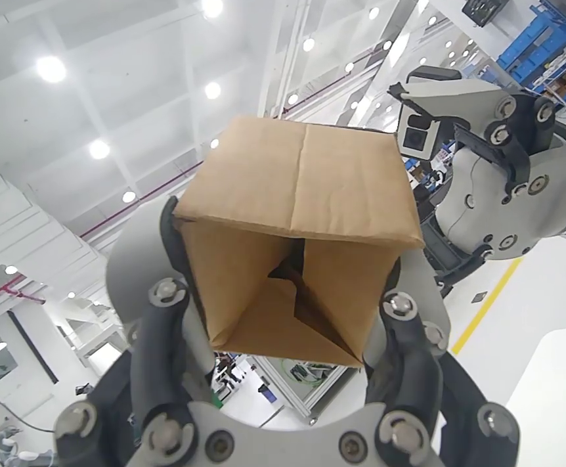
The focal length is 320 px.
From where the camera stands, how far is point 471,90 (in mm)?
152

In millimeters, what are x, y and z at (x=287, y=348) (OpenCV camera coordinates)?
(2, 53, 146)

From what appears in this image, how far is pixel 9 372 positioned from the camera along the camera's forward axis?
17.049 feet

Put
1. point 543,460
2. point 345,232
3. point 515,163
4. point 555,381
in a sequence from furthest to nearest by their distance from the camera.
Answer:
point 555,381, point 543,460, point 515,163, point 345,232

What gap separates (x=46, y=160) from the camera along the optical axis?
3.781 m

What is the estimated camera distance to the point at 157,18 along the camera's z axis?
322.0 cm

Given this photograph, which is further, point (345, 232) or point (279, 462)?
point (345, 232)

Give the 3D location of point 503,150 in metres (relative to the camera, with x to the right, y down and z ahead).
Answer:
(0.121, -0.045, 0.164)

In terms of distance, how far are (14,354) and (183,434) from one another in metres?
7.290

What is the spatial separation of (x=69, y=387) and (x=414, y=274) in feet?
22.788

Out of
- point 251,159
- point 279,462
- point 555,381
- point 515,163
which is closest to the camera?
point 279,462

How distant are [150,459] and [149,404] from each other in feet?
0.037

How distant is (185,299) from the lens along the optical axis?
0.287 ft

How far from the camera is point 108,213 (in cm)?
517.8

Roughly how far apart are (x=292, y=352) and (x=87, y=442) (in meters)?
0.092

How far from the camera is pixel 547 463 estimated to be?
1.083 feet

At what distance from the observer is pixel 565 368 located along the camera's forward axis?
40.7 cm

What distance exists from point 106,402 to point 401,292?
0.084m

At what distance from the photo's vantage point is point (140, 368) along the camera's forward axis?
0.073m

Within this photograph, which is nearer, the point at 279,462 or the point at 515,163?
the point at 279,462

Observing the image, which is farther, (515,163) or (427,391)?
(515,163)

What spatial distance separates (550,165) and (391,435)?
19.5 cm

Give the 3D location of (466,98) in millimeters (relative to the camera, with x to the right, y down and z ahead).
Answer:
(94, -69, 153)
